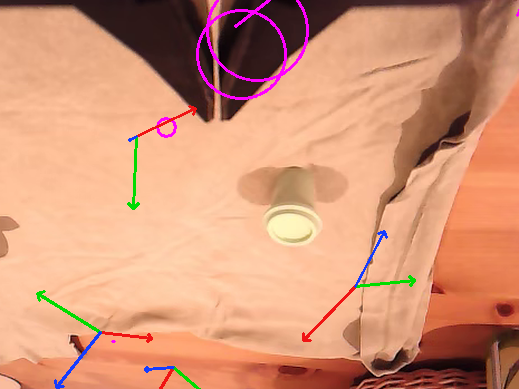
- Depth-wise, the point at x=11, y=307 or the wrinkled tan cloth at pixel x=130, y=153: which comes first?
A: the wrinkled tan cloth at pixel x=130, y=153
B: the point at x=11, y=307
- A
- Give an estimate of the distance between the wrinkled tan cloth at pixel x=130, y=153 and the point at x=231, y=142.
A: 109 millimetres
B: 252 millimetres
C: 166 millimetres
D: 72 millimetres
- D
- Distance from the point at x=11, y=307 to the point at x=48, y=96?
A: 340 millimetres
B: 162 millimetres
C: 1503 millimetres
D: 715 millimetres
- A
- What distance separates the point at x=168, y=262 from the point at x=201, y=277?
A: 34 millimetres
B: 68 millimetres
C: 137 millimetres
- A
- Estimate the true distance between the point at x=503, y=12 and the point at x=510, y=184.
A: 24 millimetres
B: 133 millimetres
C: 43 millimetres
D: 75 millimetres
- B
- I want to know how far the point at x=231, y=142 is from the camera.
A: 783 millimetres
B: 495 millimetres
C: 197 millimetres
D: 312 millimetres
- D
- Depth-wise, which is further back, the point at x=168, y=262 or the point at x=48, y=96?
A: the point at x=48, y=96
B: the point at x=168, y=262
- B
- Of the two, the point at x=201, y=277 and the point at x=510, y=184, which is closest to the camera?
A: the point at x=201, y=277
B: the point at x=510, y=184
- B
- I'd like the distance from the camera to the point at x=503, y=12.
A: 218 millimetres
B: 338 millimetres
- A
